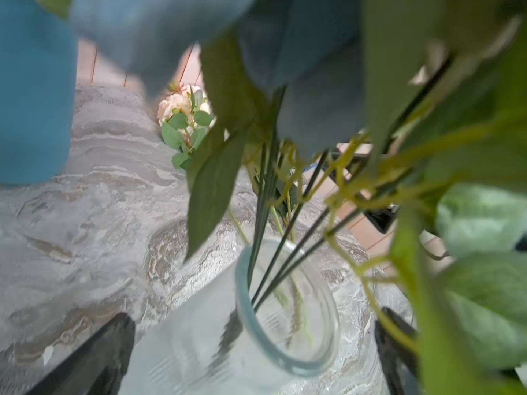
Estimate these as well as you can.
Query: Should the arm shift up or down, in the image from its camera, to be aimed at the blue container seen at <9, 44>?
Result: Up.
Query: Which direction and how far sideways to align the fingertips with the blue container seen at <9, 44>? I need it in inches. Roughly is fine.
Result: 7 in left.
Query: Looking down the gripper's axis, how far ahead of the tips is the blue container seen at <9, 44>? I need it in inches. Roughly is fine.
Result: 6 in.
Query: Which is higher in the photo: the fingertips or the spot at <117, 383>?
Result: The fingertips.
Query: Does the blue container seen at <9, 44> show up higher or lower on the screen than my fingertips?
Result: Higher.
